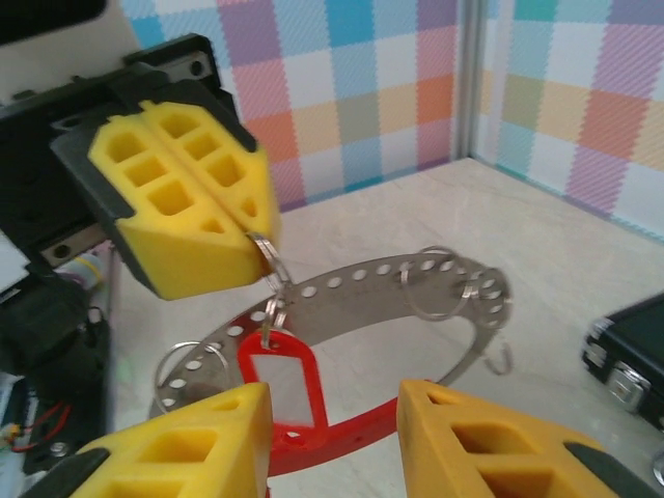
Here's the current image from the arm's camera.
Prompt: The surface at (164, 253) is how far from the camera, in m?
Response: 0.113 m, roughly.

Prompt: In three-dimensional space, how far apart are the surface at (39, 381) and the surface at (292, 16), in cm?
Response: 61.1 cm or so.

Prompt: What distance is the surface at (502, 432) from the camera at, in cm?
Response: I'd say 7.0 cm.

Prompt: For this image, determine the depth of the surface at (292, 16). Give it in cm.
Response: The depth is 65.2 cm.

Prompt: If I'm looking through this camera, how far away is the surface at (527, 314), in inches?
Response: About 18.6 in from the camera.

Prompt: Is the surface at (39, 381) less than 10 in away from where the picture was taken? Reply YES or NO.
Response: NO

